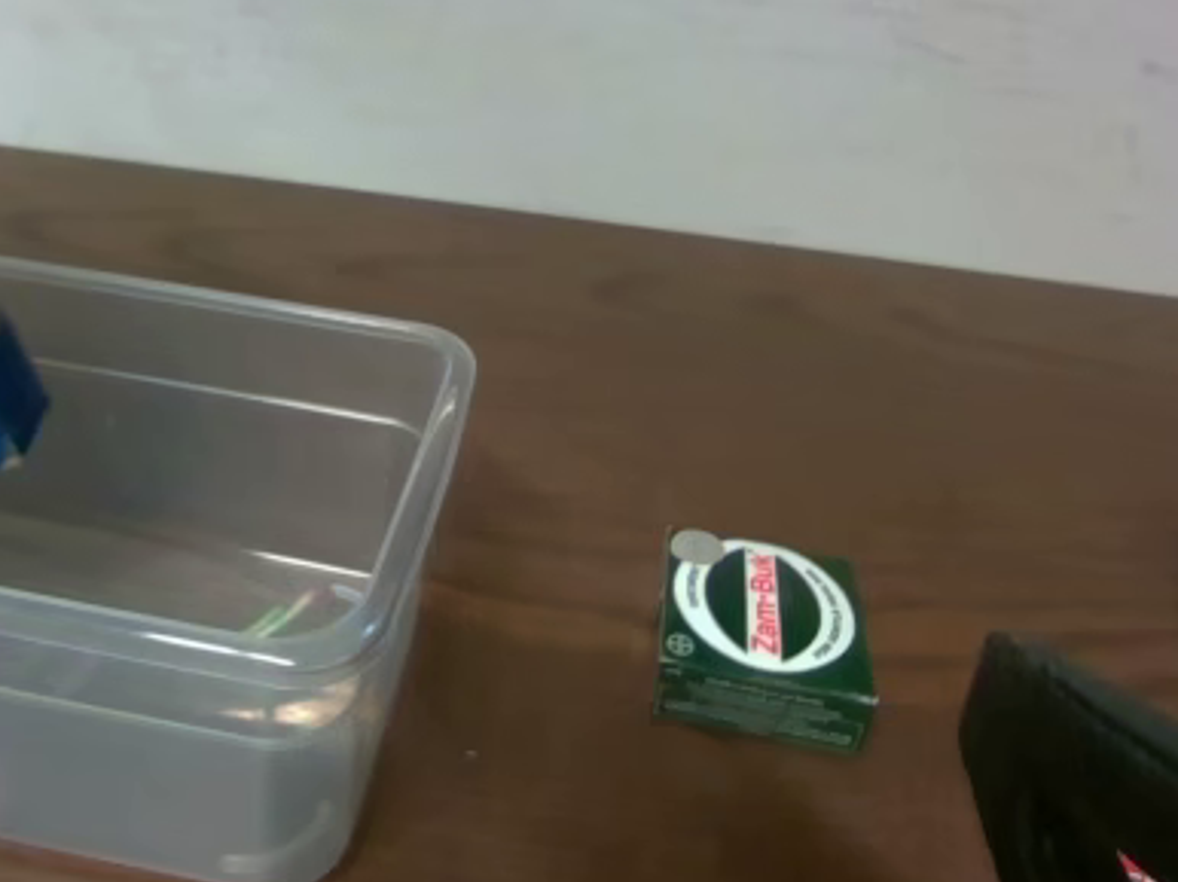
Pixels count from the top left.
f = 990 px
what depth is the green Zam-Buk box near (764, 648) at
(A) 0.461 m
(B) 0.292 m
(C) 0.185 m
(B)
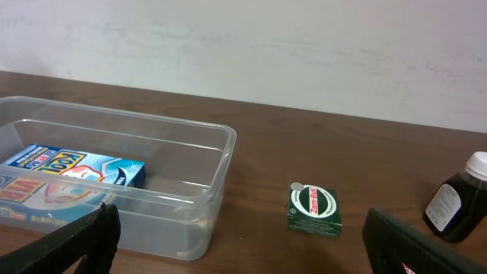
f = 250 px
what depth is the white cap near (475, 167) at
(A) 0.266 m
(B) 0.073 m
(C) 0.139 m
(A)
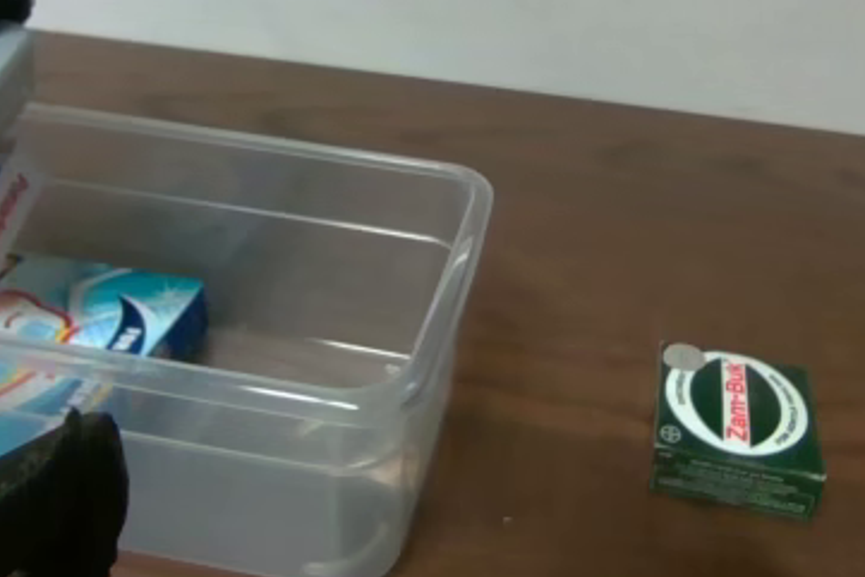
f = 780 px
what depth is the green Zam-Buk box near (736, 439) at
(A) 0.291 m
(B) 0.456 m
(A)
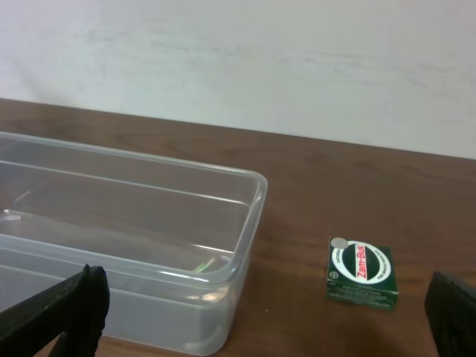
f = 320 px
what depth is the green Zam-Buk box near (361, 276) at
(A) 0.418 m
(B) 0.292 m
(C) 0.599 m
(B)
